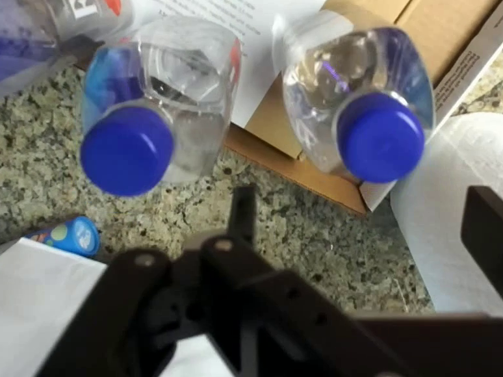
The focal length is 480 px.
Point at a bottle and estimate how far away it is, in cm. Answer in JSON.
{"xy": [162, 78], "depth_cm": 21.0}
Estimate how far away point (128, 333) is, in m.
0.089
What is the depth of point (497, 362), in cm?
8.5
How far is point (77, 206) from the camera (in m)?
0.416
